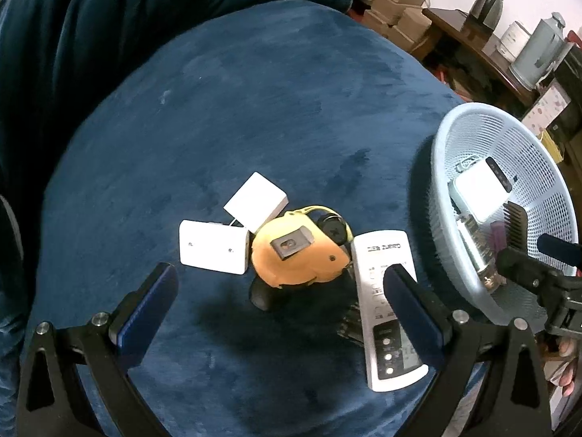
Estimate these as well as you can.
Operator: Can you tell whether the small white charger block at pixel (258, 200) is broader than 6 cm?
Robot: Nope
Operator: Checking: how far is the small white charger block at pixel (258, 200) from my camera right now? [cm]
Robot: ~21.7 cm
